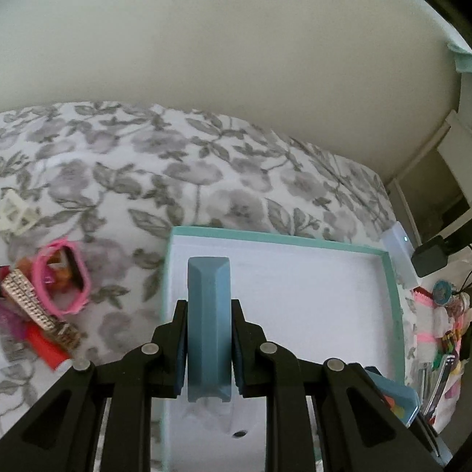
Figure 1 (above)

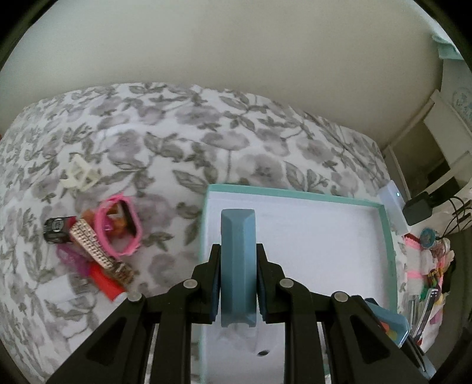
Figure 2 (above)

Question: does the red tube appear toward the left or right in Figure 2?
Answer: left

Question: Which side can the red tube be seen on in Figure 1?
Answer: left

